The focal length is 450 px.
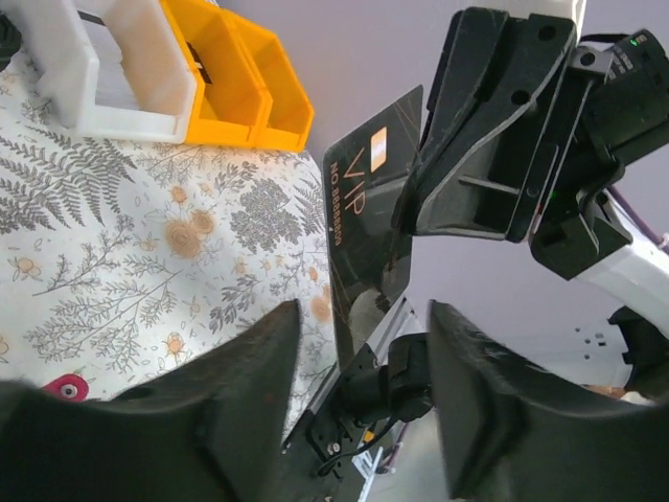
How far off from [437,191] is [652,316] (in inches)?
13.35

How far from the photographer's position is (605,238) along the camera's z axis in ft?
1.014

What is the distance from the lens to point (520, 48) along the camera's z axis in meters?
0.192

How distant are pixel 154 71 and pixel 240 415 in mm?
510

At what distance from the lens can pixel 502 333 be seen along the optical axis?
0.814m

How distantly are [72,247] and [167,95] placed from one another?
0.199 meters

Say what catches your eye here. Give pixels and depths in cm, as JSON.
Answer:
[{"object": "white bin", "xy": [120, 73], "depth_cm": 50.3}, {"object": "black credit card", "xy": [371, 225], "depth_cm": 20.0}]

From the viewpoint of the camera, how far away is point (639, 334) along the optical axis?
43.7cm

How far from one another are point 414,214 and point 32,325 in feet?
1.031

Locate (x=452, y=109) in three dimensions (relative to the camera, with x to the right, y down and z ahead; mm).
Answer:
(50, -60, 187)

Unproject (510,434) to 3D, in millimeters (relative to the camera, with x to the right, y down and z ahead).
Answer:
(25, 26, 60)

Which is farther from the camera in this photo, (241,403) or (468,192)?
(468,192)

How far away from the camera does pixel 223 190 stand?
22.73 inches

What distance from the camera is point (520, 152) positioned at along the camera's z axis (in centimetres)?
20.5

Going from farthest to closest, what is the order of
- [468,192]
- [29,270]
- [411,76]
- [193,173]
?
[411,76]
[193,173]
[29,270]
[468,192]

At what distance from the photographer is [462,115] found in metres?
0.185

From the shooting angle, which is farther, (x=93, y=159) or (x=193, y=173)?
(x=193, y=173)

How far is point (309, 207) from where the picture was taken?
727mm
